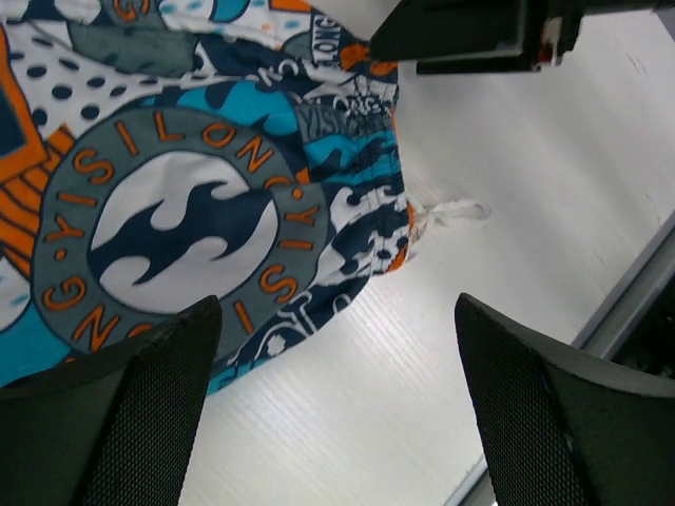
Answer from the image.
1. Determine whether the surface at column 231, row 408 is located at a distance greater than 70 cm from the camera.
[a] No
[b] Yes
a
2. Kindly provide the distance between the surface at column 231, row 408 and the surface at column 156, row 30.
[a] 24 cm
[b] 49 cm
a
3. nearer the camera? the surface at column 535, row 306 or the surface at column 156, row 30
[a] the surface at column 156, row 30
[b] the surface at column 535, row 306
a
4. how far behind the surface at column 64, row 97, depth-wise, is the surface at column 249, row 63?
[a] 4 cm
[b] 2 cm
a
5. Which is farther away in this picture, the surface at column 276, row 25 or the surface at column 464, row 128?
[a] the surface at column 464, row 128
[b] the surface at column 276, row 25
a
